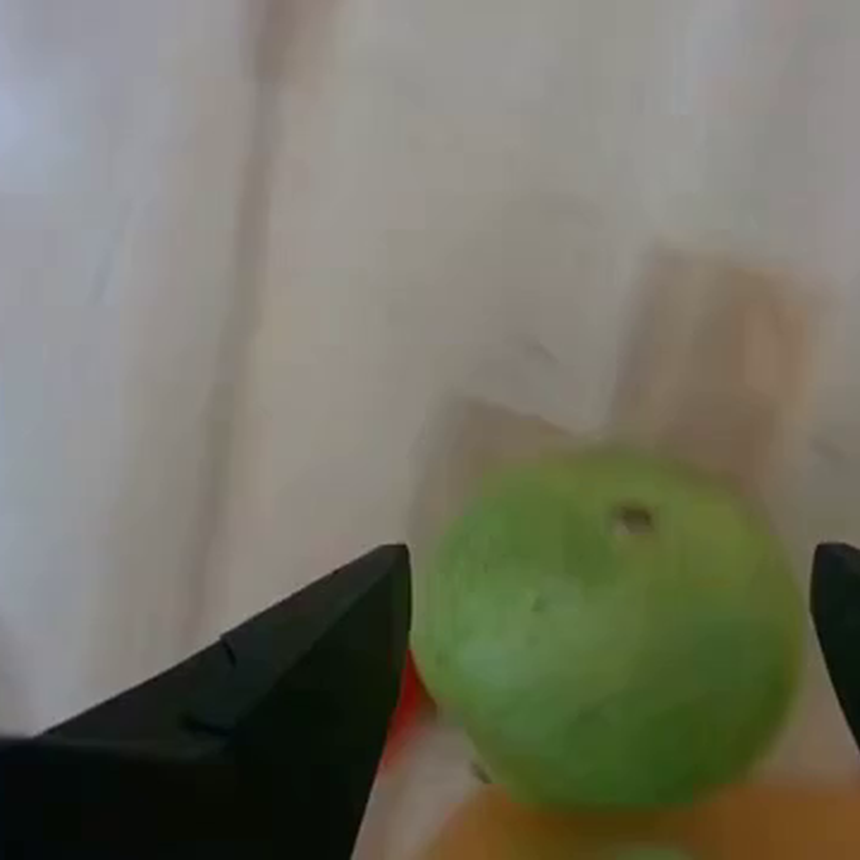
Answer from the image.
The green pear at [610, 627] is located 2.4 centimetres from the end effector's fingertips.
